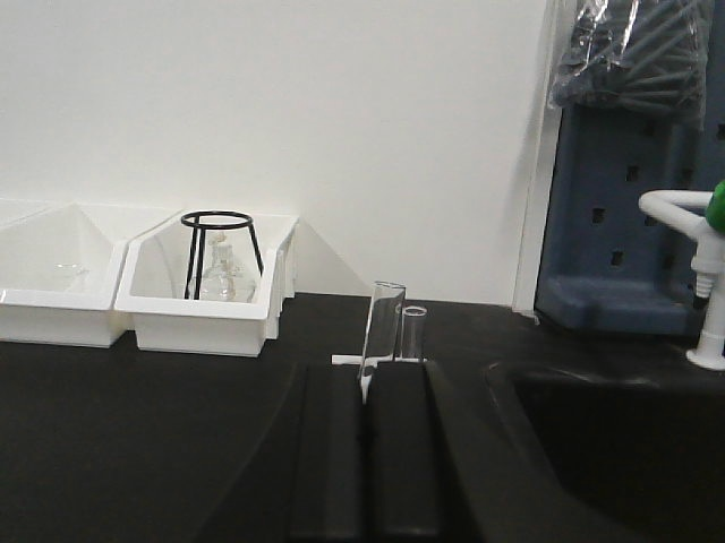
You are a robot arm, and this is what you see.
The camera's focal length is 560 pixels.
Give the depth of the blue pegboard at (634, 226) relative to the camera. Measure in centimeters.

From the lens, the blue pegboard at (634, 226) is about 74.2 centimeters away.

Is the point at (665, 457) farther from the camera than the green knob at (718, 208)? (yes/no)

yes

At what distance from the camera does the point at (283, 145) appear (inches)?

The camera sees the point at (283, 145) at a depth of 29.6 inches.

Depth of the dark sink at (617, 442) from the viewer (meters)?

In this image, the depth of the dark sink at (617, 442) is roughly 0.607 meters.

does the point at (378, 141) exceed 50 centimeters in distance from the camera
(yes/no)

yes

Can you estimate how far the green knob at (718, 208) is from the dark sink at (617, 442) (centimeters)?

distance from the dark sink at (617, 442) to the green knob at (718, 208) is roughly 29.4 centimeters

